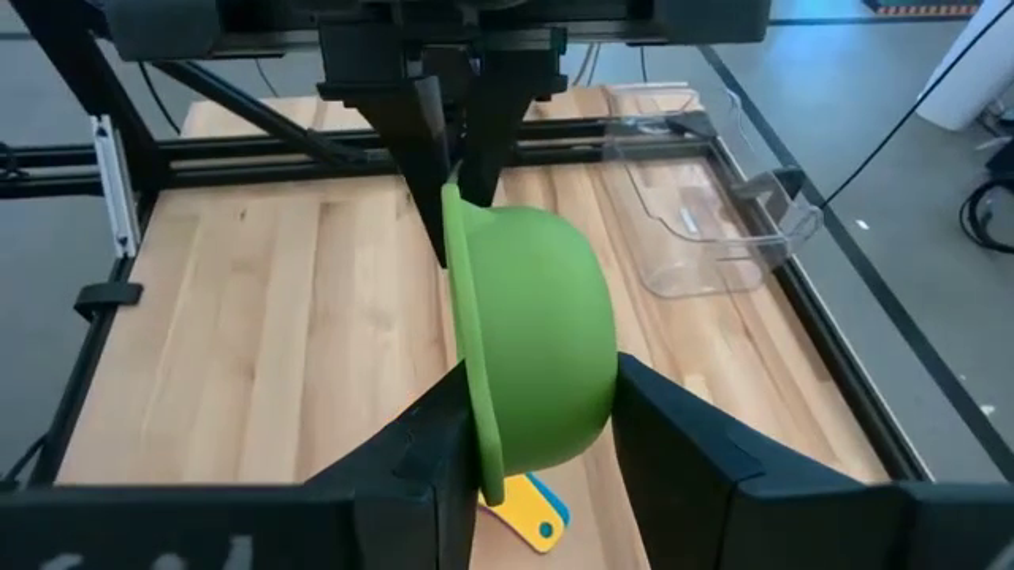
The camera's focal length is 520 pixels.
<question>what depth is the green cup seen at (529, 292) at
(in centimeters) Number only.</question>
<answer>9.0</answer>
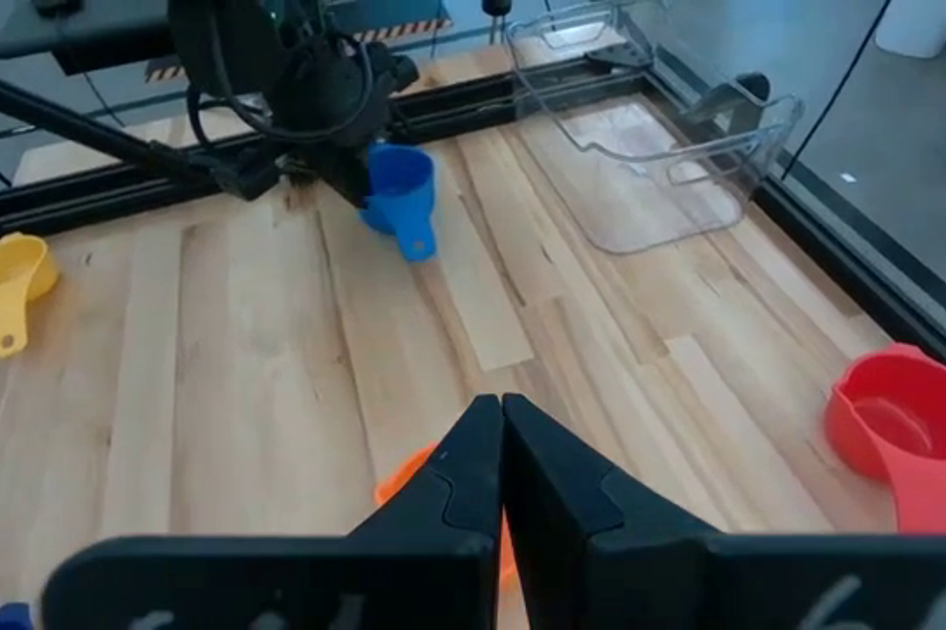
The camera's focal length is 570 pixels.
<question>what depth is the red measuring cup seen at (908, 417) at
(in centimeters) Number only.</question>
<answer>36.8</answer>
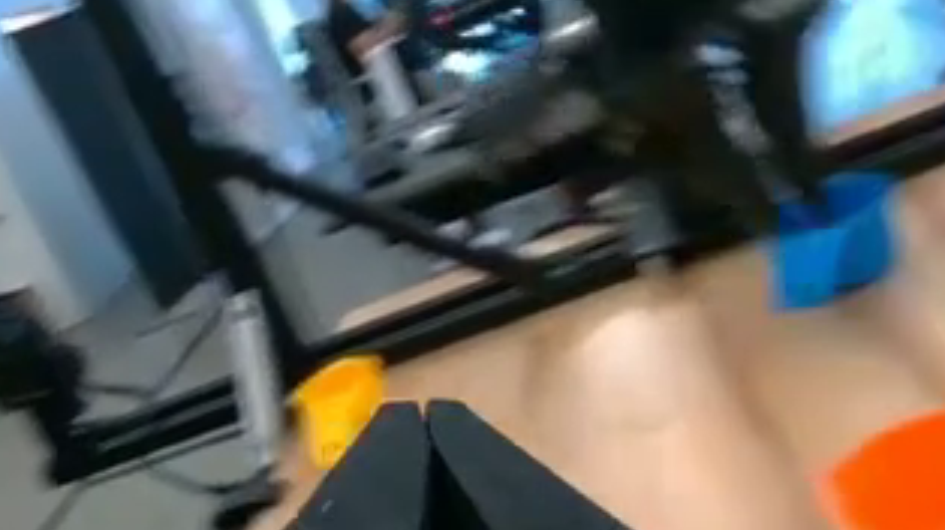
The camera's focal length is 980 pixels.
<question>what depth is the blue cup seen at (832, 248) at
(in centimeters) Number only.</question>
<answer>57.6</answer>
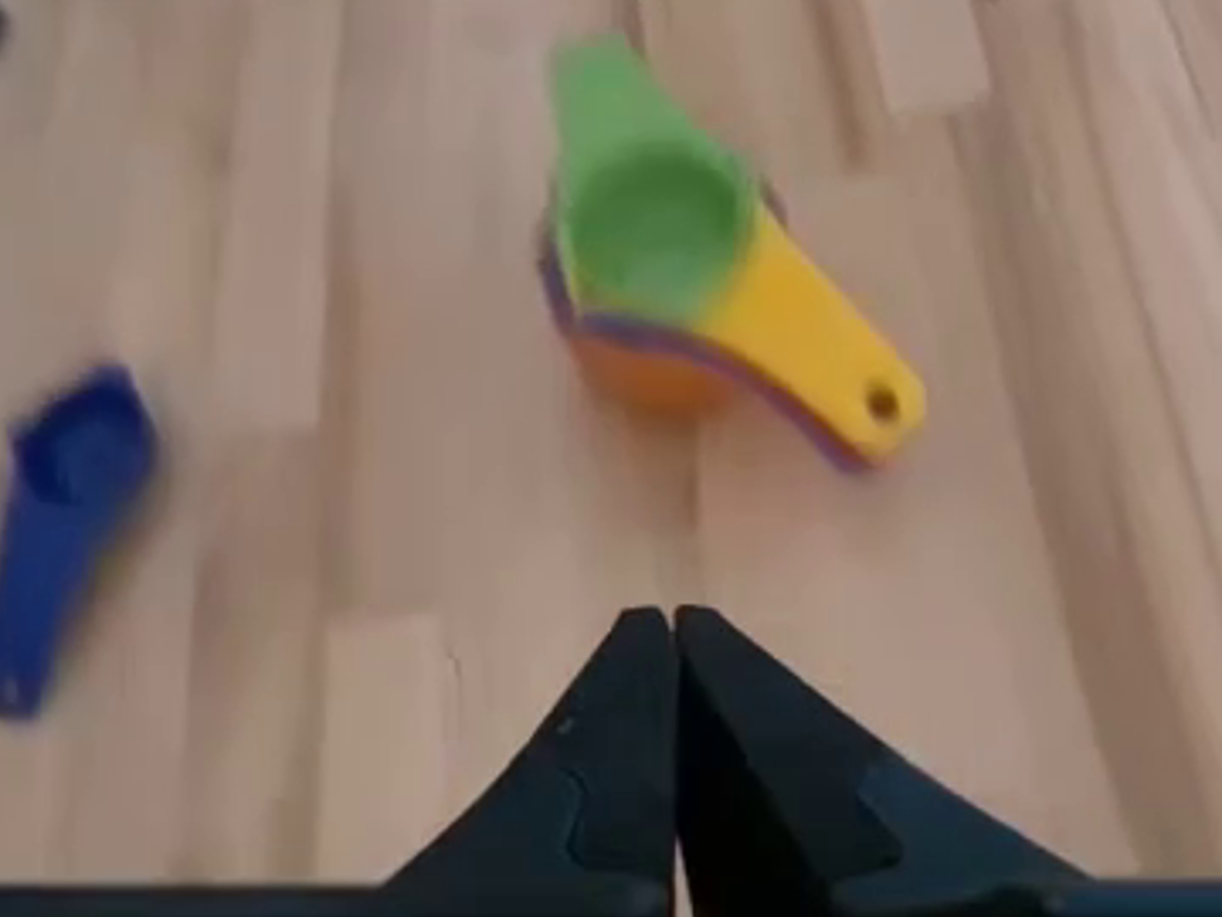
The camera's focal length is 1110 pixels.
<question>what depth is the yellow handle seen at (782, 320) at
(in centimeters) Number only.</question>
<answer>33.8</answer>
